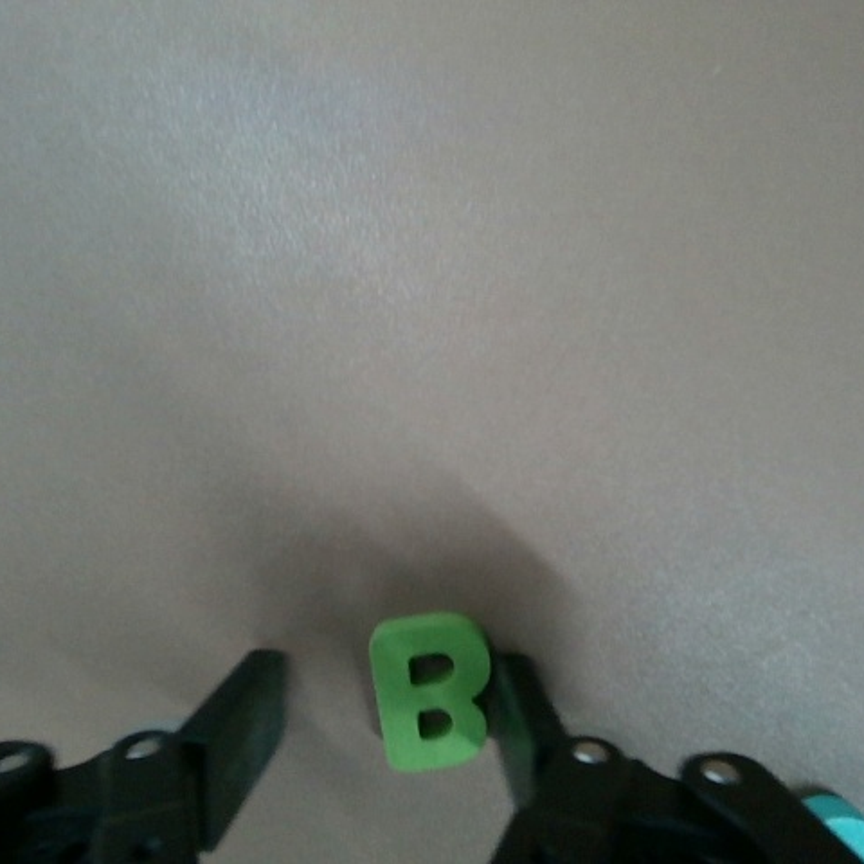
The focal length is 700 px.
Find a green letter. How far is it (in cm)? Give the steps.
Location: (429, 657)
Opposite edges: (423, 614), (446, 765)
Size in pixels = √((446 - 423)² + (765 - 614)²) = 153 px
True size ≈ 3.2 cm
Distance = focal length × true size / size in pixels = 700 × 3.2 / 153 = 14.6 cm
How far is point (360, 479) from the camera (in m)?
0.149
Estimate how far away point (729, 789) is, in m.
0.102
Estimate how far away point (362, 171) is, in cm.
14.5
